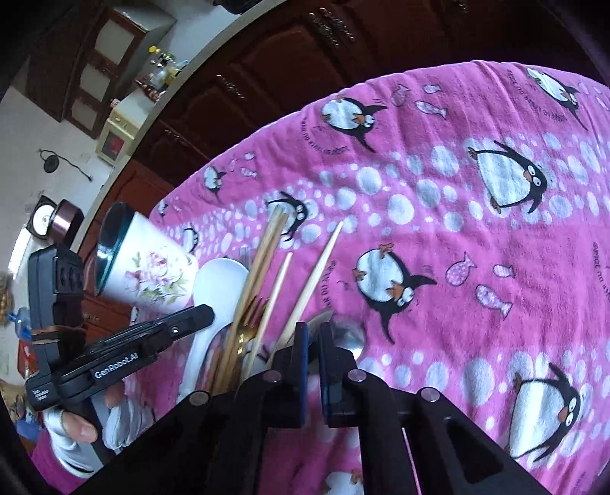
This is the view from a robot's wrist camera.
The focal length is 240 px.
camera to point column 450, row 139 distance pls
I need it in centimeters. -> 12.5 centimeters
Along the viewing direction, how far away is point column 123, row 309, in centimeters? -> 91.7 centimeters
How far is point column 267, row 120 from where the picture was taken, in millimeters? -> 787 millimeters
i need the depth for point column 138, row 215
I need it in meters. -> 0.221 meters
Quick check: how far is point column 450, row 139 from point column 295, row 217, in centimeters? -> 14.7 centimeters
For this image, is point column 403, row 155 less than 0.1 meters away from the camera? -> nope
